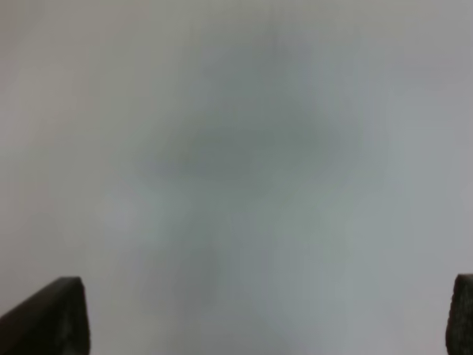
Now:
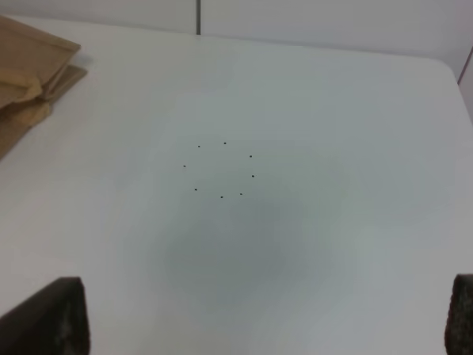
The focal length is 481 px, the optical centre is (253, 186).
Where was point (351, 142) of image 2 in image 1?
[386, 9]
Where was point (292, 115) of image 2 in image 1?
out of view
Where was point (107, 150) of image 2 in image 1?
[96, 21]
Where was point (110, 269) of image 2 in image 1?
[108, 167]
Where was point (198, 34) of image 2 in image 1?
out of view
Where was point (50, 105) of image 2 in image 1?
out of view
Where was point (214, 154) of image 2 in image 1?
[222, 27]
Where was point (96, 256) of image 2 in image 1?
[91, 152]
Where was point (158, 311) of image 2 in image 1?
[162, 215]
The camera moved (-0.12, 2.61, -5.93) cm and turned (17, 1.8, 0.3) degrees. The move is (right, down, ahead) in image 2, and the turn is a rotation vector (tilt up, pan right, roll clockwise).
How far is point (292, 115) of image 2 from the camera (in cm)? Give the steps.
Same point in image 1: out of view, so can't triangulate
Estimated depth ~ 60.2 cm
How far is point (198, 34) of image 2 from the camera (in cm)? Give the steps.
Same point in image 1: out of view, so can't triangulate
Estimated depth ~ 72.6 cm
